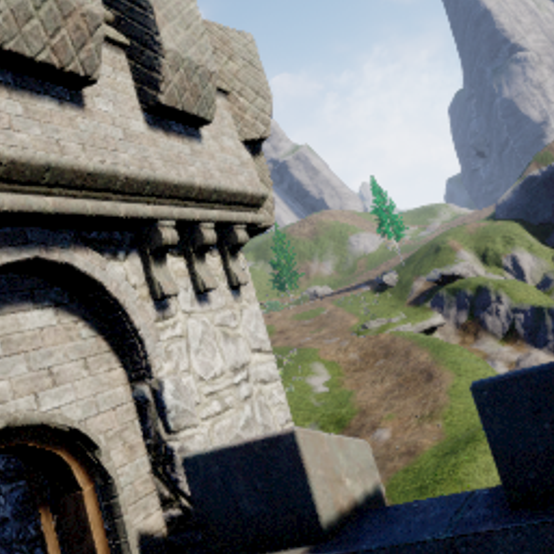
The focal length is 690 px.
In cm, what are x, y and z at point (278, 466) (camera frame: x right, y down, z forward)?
(5, 163, 647)

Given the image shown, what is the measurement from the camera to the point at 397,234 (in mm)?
74661

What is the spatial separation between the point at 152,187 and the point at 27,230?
1729 millimetres

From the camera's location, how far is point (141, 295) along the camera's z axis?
26.3 feet

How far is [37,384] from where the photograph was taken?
6.79m

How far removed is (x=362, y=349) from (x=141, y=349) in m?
48.6

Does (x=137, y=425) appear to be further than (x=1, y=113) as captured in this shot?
Yes

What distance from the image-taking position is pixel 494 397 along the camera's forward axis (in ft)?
17.6

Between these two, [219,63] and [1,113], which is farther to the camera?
[219,63]

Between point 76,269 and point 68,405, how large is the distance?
4.18ft

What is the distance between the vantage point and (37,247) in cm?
659

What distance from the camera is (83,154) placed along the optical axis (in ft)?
22.6

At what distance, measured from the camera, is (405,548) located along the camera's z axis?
18.3 feet

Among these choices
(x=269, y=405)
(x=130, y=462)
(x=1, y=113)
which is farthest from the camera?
(x=269, y=405)

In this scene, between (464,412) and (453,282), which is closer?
(464,412)

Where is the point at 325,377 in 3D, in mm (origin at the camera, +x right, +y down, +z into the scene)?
(3785, 7012, 51763)

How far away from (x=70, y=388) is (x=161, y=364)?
1033 millimetres

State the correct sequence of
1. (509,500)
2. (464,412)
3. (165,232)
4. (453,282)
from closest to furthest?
(509,500) → (165,232) → (464,412) → (453,282)

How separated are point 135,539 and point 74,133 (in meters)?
3.98

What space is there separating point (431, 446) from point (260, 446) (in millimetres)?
30910

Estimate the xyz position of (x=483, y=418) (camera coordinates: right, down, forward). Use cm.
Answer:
(163, 108, 543)

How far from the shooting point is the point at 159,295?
8133 mm

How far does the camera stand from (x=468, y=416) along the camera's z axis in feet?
126
